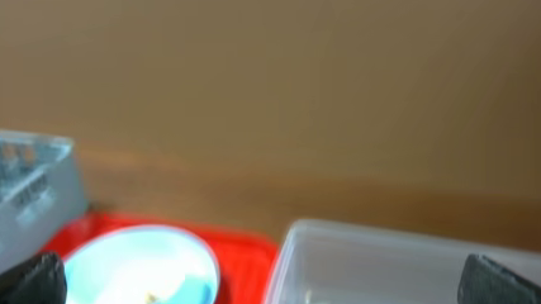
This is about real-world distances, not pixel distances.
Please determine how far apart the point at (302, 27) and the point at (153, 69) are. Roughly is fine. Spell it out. Two hundred fifty-three millimetres
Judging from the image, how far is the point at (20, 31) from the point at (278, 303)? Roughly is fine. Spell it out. Six hundred thirty-six millimetres
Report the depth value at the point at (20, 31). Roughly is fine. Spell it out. Six hundred seventy-six millimetres
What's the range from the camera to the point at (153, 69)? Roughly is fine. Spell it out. Six hundred sixty-one millimetres
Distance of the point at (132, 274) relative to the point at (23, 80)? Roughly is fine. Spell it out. Four hundred sixty-two millimetres
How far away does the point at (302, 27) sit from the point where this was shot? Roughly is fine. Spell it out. Five hundred eighty-one millimetres
